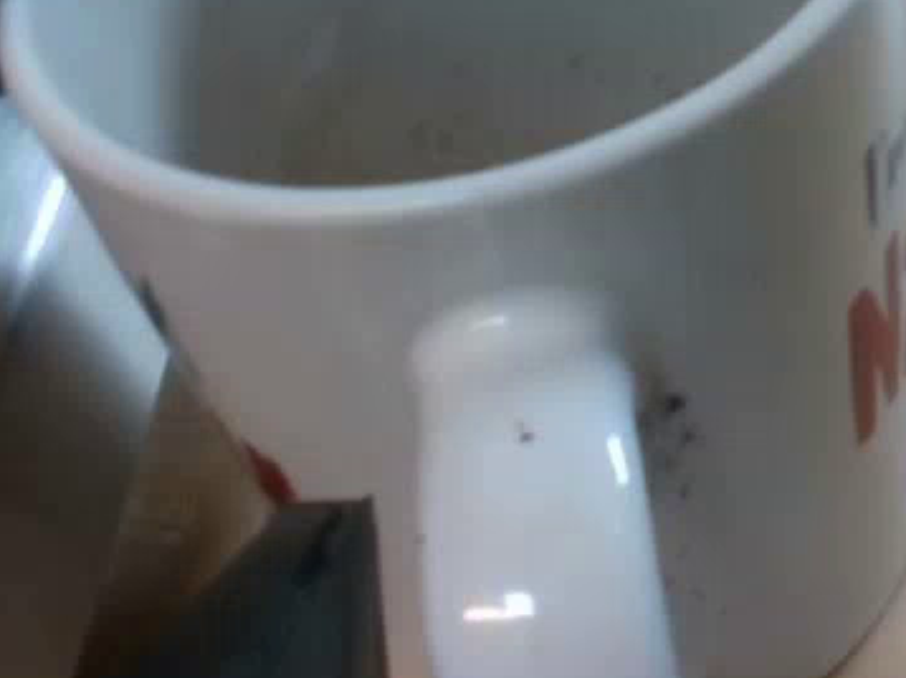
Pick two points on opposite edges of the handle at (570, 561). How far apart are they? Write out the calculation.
True size ≈ 1.6 cm
Endpoints: (423, 587), (653, 547)
Size in the image = √((653 − 423)² + (587 − 547)²) = 233 px
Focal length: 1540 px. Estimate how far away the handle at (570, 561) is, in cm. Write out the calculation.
Distance from the camera = focal length × true size / size in the image = 1540 × 1.6 / 233 = 10.6 cm
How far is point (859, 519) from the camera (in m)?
0.170
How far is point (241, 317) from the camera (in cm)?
12.7
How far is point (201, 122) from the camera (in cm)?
16.0
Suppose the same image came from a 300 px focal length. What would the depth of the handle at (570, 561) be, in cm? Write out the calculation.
Distance from the camera = focal length × true size / size in the image = 300 × 1.6 / 233 = 2.1 cm
